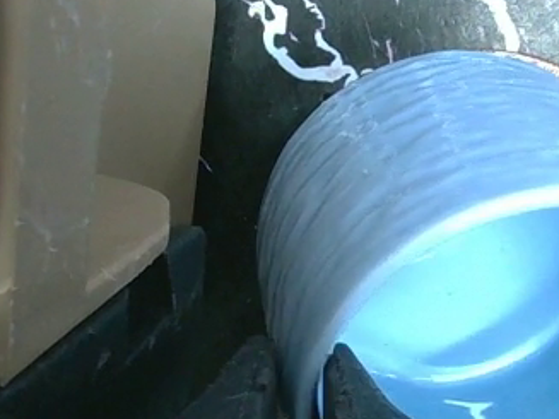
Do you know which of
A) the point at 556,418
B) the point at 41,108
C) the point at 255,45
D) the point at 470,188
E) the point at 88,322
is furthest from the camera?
the point at 255,45

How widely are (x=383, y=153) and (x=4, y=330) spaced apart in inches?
3.36

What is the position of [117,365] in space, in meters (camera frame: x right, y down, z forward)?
(-0.021, 0.021, 0.097)

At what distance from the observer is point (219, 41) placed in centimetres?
23.2

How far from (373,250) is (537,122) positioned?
0.130ft

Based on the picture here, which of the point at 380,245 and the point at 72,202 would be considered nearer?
the point at 72,202

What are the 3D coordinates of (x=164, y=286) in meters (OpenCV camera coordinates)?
(-0.018, 0.012, 0.116)

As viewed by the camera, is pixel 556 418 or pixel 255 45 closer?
pixel 556 418

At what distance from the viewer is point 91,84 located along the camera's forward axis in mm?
76

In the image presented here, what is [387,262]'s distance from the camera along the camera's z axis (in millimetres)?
115

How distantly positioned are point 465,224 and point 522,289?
0.075 m

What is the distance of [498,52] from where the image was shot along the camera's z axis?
212 mm

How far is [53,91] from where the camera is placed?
2.70 inches

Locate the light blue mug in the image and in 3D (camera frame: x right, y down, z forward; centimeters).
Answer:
(520, 286), at (5.9, 1.9, 17.9)

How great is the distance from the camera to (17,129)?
63mm

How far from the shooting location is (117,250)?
0.098 meters

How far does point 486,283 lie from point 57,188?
13.0cm

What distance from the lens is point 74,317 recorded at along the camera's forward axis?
0.273 feet
